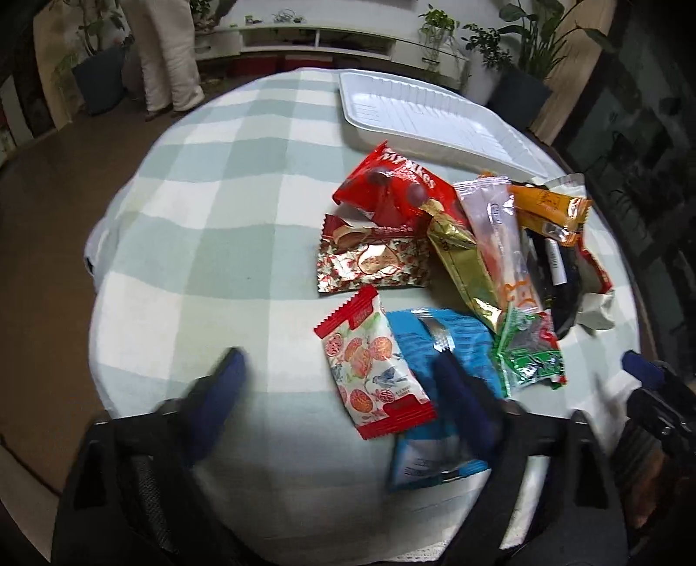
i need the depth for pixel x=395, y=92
36.3cm
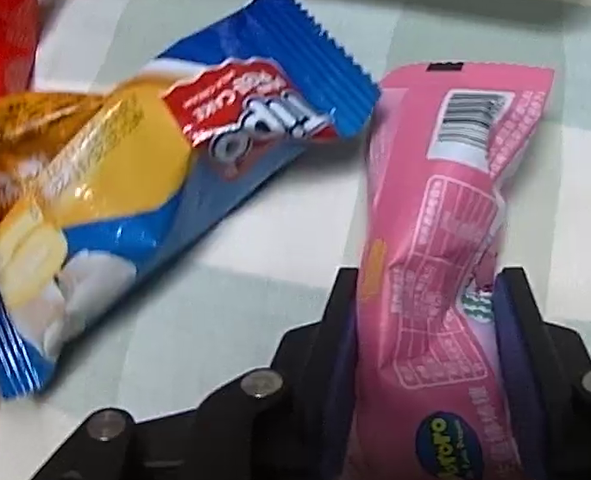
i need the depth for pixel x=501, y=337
9.3cm
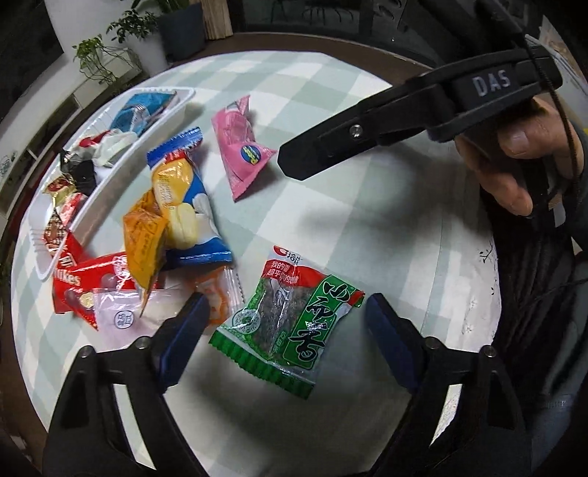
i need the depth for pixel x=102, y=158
17.5cm
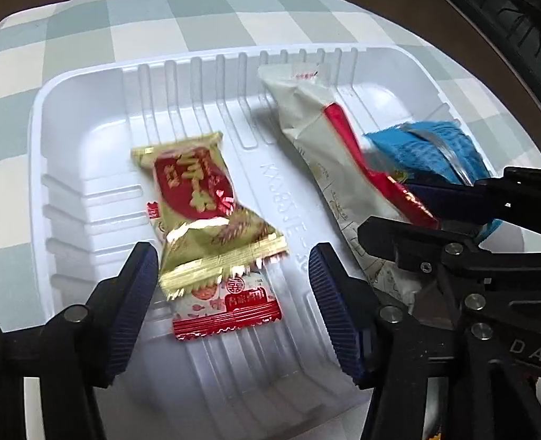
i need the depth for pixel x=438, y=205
15.1cm
